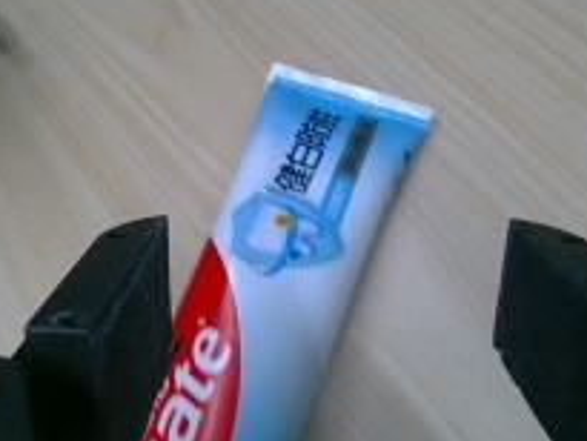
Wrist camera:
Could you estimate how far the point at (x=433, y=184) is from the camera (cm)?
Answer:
20.9 cm
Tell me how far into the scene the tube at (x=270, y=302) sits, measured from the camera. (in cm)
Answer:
16.1 cm
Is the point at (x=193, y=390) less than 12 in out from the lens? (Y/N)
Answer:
Y
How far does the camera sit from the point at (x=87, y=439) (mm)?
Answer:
69 mm
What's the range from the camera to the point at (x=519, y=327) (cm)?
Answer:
9.4 cm
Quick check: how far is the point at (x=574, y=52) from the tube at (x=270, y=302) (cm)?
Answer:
15.8 cm
